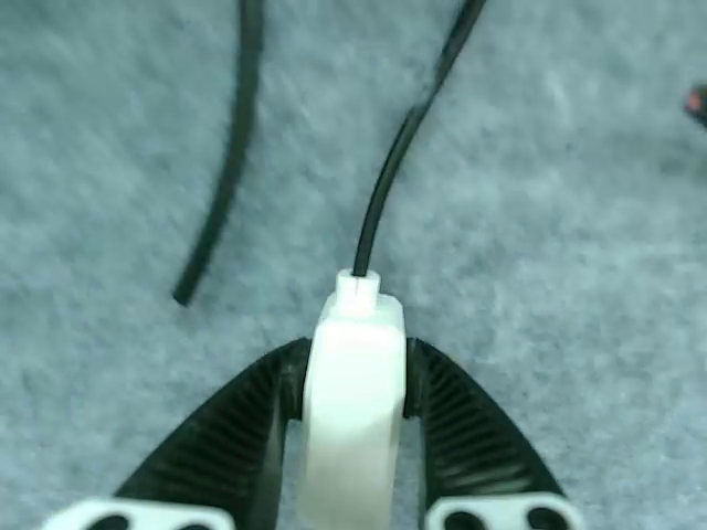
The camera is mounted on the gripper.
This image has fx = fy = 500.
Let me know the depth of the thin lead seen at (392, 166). It's roughly 10.7 cm from the lens.
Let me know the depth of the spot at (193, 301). It's roughly 12.6 cm from the lens.
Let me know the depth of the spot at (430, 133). It's roughly 10.7 cm from the lens.
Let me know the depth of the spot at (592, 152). It's roughly 10.8 cm from the lens.
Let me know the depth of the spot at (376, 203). It's roughly 10.8 cm from the lens.
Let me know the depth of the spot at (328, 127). It's roughly 10.8 cm from the lens.
